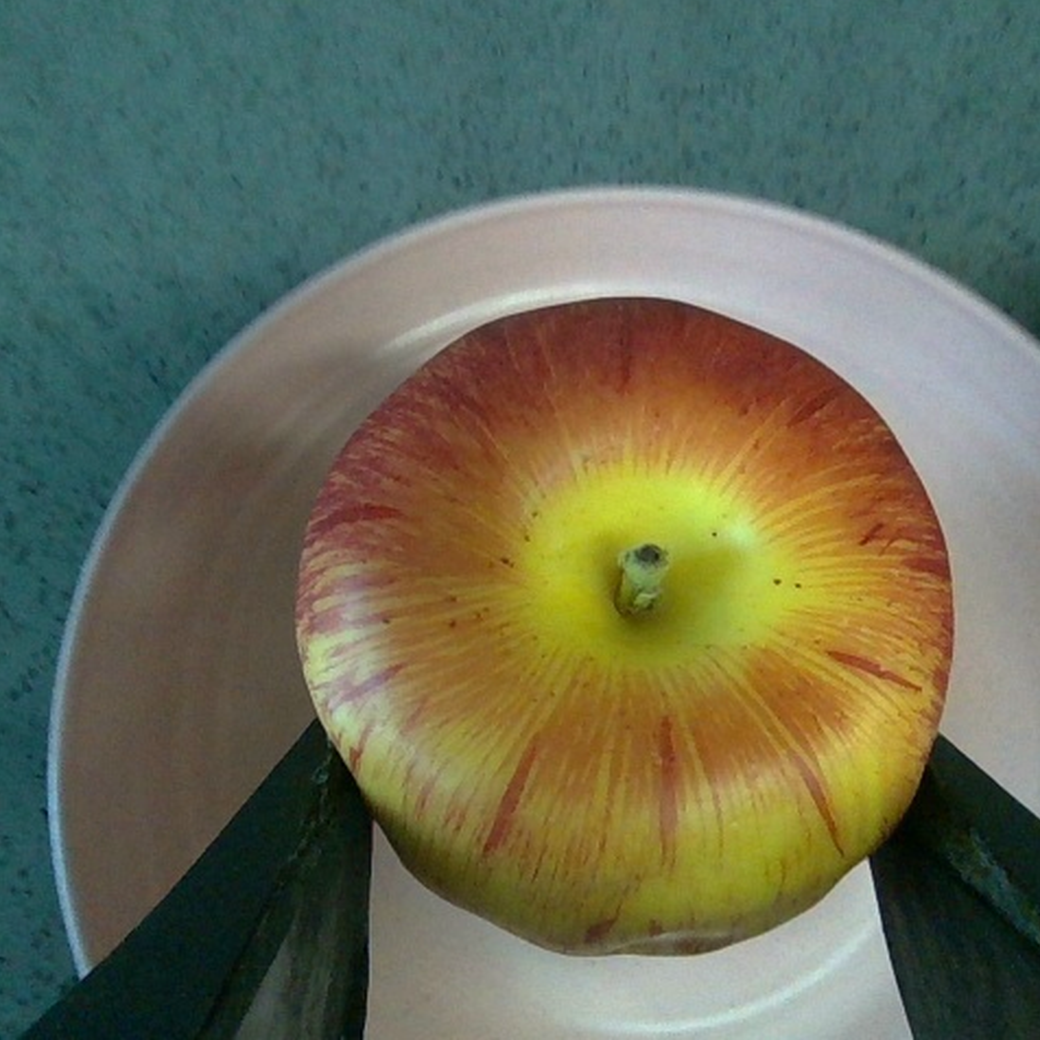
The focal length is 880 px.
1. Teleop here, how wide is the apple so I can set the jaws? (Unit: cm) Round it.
6
